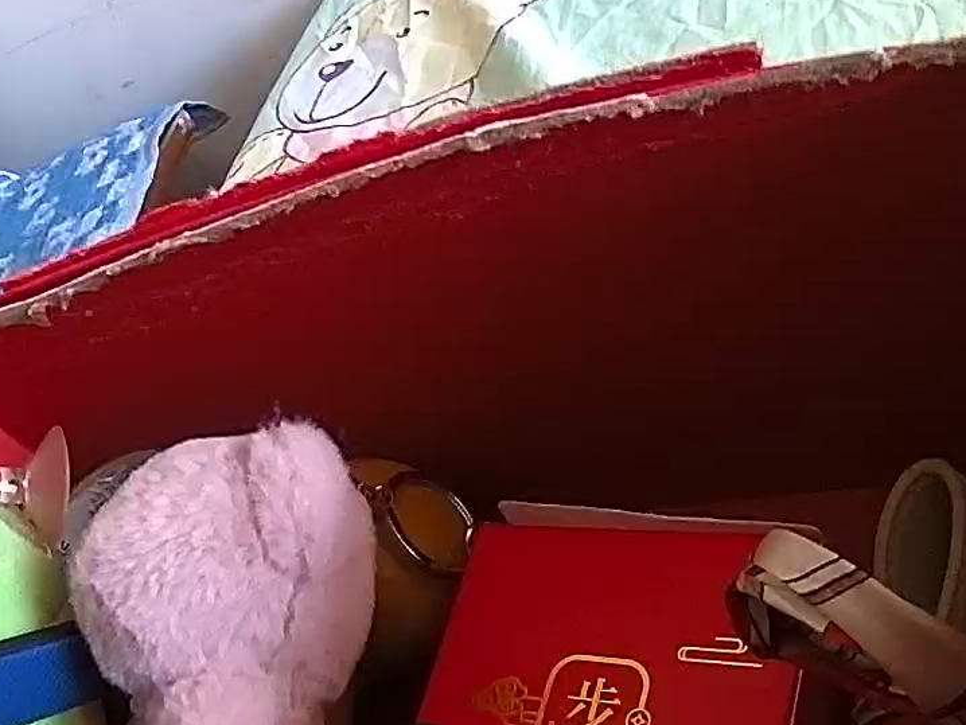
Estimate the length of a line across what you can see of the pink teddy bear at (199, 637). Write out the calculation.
Real size ≈ 5.7 cm
Edge pixels: (99, 666), (375, 589)
Size in the image = √((375 - 99)² + (666 - 589)²) = 287 px
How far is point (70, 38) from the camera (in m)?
0.649
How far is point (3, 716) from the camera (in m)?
0.184
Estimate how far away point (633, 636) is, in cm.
20.1
